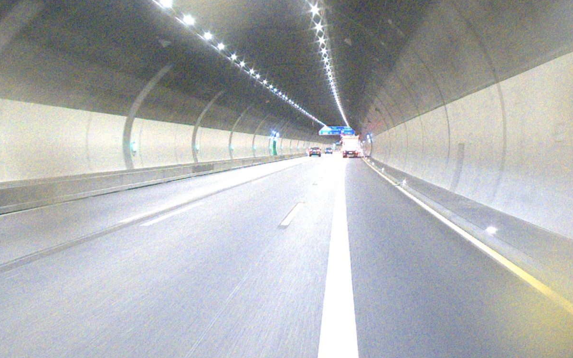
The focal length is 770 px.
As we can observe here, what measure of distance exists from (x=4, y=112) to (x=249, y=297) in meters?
24.4

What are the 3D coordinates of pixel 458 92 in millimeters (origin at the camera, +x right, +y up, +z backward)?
(5629, 2692, -24792)

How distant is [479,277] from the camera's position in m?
9.21

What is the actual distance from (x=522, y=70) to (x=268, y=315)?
35.9 feet

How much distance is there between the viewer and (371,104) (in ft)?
228

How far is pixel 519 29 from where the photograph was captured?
1514 centimetres

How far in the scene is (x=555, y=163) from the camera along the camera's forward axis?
1417cm

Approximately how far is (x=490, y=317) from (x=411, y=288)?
64.7 inches

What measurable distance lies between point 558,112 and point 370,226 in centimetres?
417

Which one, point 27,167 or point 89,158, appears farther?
point 89,158

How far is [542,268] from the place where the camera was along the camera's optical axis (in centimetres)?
939

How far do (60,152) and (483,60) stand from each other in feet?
73.4

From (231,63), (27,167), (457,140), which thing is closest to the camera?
(457,140)

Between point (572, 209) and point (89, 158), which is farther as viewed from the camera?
point (89, 158)

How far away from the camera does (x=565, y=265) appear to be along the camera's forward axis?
9554 millimetres

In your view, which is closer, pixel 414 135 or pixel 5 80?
pixel 5 80

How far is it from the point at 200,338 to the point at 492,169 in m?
15.2

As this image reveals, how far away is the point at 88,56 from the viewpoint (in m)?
34.5

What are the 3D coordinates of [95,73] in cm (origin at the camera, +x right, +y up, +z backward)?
(-890, 473, -3689)

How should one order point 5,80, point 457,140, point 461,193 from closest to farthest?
1. point 461,193
2. point 457,140
3. point 5,80

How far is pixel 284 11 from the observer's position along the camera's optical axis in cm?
3909

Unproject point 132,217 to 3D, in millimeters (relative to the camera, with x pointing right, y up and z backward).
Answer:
(-3168, -761, -16433)

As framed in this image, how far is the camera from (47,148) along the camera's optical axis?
3436 cm
